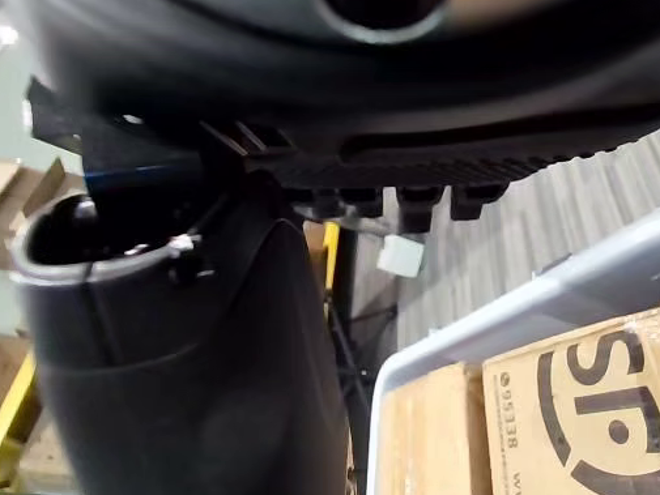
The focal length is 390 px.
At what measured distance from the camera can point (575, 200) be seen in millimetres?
840

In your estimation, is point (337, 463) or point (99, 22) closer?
point (99, 22)

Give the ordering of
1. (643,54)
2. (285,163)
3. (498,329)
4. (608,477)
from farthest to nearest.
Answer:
(498,329), (608,477), (285,163), (643,54)

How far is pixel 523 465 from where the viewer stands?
202 mm

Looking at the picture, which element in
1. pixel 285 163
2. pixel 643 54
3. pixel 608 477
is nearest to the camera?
pixel 643 54

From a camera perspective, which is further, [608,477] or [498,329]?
[498,329]

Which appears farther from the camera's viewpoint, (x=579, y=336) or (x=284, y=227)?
(x=579, y=336)

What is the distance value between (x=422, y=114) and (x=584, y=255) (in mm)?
183

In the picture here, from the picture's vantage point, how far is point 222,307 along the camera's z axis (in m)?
0.06

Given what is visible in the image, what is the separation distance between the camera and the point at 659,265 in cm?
16.6

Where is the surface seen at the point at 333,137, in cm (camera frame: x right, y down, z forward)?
(0.1, -1.7, 6.1)

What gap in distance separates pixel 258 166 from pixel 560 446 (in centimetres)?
20.4

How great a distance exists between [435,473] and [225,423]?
25.0cm

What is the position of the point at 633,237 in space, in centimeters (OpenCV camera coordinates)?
(14.0, -0.5, 17.3)

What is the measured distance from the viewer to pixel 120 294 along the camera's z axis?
51 millimetres

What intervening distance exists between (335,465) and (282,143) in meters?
0.06

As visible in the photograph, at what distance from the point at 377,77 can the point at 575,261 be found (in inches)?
7.59

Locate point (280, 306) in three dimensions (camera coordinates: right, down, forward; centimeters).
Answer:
(-0.8, 1.0, 6.6)

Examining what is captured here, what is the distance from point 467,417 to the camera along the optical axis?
24.5 cm

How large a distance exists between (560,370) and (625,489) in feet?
0.18

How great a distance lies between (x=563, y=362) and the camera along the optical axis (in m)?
0.19

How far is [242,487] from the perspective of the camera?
6.2 cm

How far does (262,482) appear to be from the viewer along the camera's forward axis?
64mm
